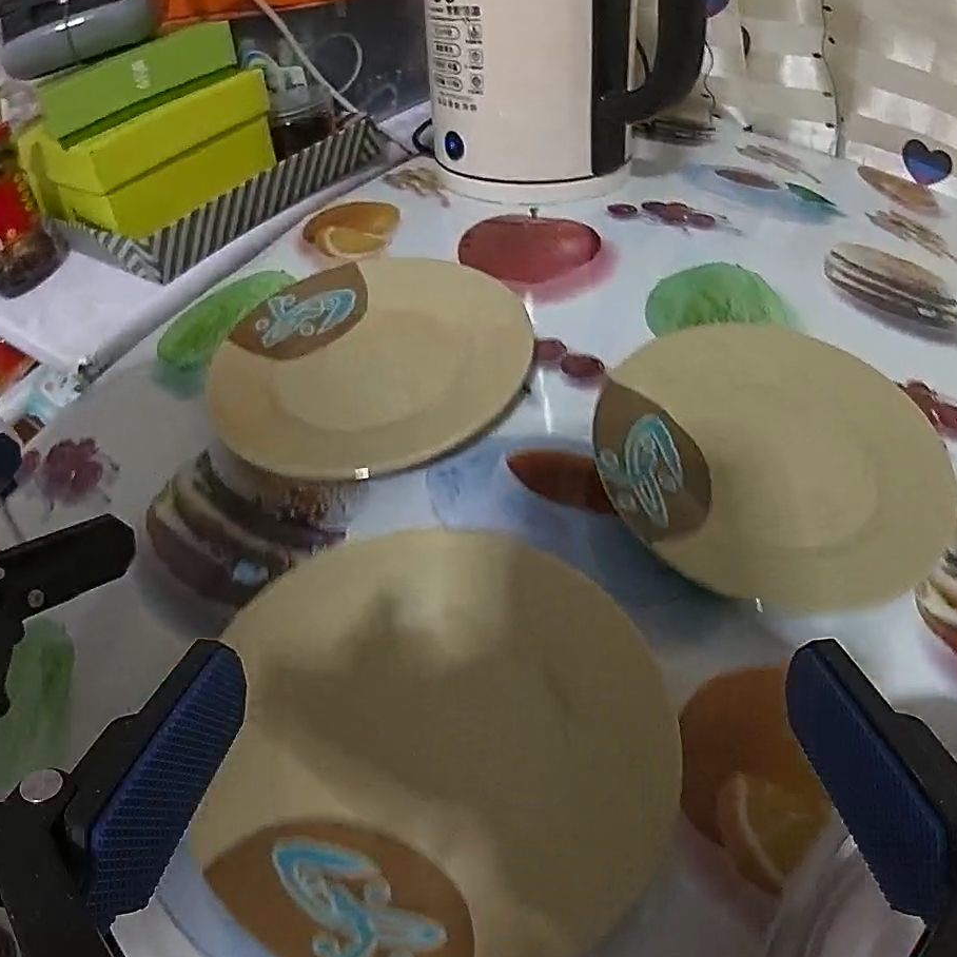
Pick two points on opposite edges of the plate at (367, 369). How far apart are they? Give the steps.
Physical size ≈ 15.0 cm
Edges: (209, 408), (532, 327)
Apparent size = √((532 - 209)² + (408 - 327)²) = 333 px
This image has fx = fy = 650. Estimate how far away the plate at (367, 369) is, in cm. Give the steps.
Depth = focal length × physical size / apparent size = 650 × 15.0 / 333 = 29.3 cm
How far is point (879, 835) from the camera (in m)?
0.07
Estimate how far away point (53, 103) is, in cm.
31.3
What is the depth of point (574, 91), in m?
0.36
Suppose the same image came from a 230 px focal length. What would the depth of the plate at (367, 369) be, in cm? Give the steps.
Depth = focal length × physical size / apparent size = 230 × 15.0 / 333 = 10.4 cm
